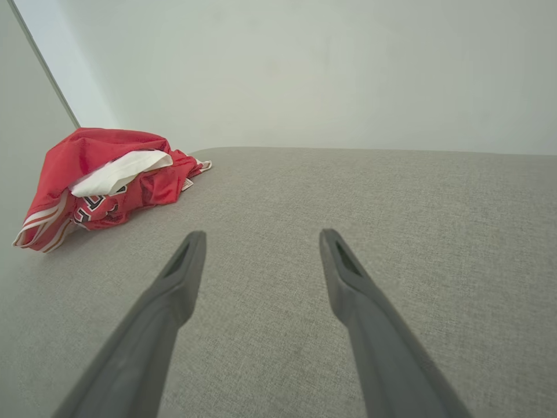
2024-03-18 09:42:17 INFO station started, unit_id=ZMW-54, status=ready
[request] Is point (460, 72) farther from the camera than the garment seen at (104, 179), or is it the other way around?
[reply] Point (460, 72)
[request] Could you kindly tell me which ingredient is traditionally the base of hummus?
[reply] Chickpeas
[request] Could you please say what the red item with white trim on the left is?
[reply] It appears to be a sports garment, such as a jersey.
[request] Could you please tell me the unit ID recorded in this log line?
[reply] The unit ID recorded is ZMW-54.
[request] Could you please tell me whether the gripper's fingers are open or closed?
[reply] Open
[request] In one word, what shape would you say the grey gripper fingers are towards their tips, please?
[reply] Tapered
